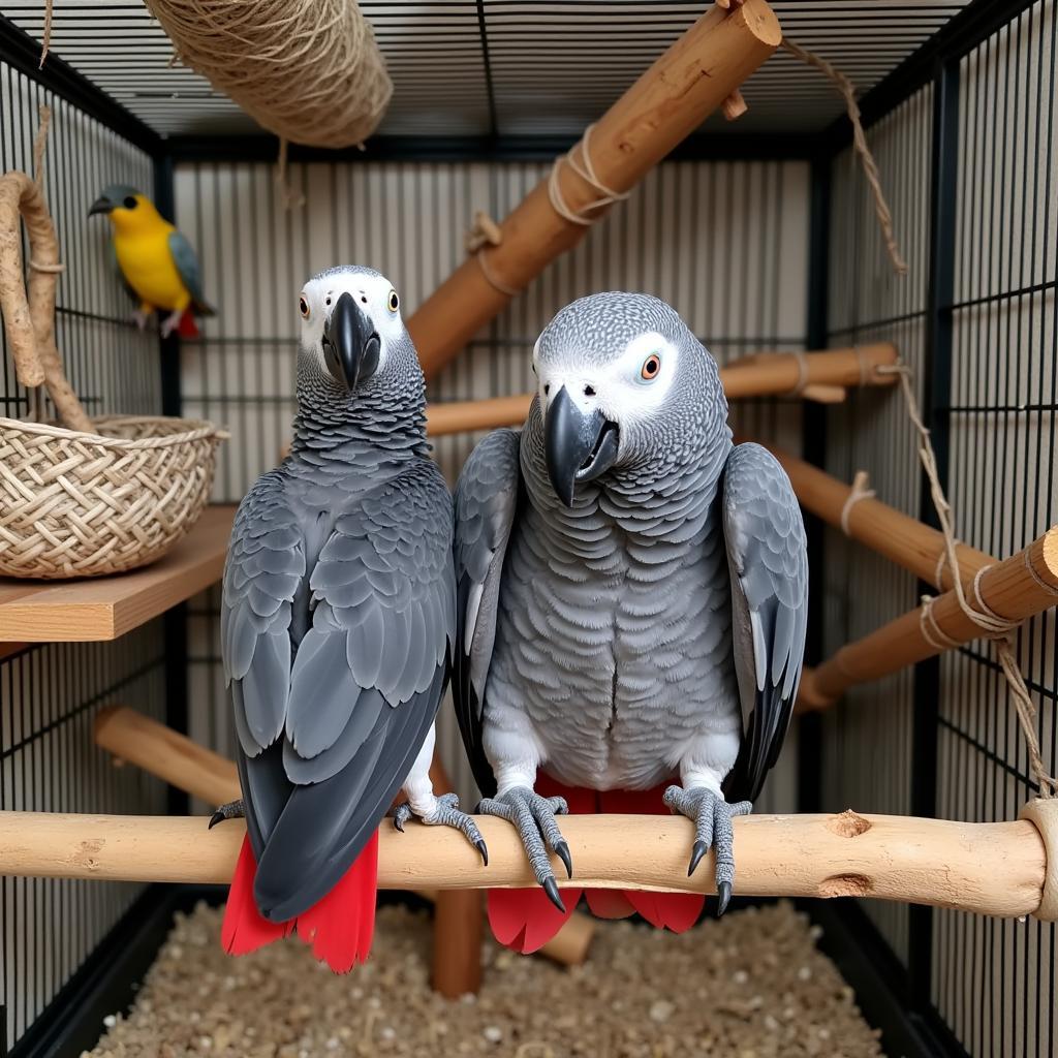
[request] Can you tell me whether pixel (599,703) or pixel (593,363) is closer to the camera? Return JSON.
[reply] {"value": "pixel (593,363)"}
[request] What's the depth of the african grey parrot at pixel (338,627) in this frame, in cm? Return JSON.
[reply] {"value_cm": 63.7}
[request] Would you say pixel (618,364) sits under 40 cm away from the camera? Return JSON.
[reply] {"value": false}
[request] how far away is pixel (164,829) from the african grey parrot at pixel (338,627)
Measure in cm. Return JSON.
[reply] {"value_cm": 12.8}
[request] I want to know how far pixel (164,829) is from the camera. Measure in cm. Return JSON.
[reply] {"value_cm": 66.1}
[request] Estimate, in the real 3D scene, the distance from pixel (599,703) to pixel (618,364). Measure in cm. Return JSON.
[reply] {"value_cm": 18.0}
